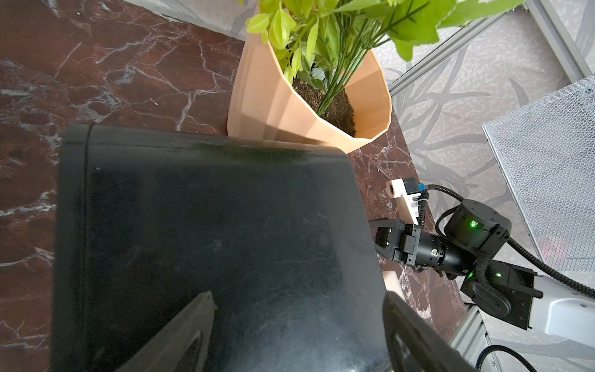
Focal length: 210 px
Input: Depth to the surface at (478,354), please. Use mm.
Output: Approximately 571 millimeters
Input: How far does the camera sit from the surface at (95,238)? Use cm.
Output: Approximately 8 centimeters
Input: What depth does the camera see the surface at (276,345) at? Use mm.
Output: Approximately 111 millimeters
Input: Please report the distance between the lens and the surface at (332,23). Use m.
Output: Approximately 0.18 meters
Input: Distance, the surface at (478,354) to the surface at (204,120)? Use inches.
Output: Approximately 34 inches
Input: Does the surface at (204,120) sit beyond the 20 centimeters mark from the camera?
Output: Yes
